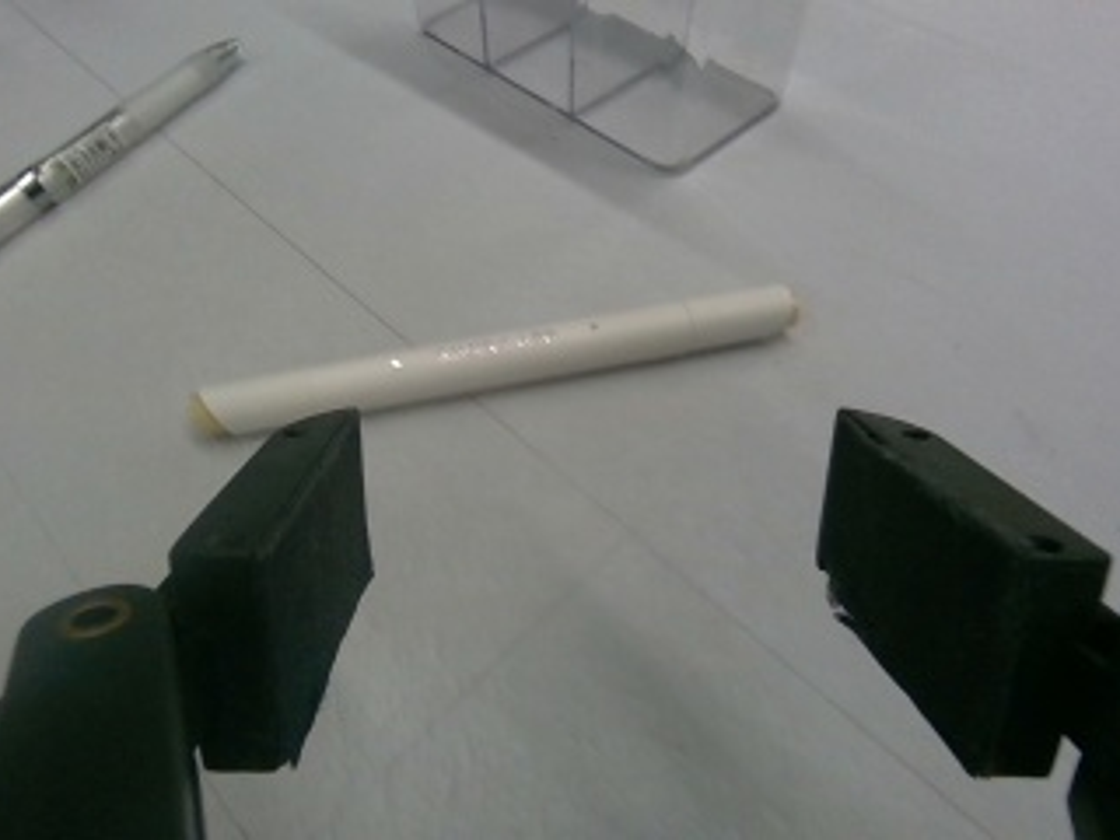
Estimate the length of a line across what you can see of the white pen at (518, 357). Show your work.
Real size ≈ 14.7 cm
Opposite edges: (193, 416), (799, 307)
Apparent size = √((799 − 193)² + (416 − 307)²) = 616 px
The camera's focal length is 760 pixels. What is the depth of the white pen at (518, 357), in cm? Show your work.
Depth = focal length × real size ÷ apparent size = 760 × 14.7 ÷ 616 = 18.1 cm
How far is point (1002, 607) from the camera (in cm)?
6.9
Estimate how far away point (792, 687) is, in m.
0.15
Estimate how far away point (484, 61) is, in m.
0.27
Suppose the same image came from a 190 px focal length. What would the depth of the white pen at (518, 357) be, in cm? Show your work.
Depth = focal length × real size ÷ apparent size = 190 × 14.7 ÷ 616 = 4.5 cm
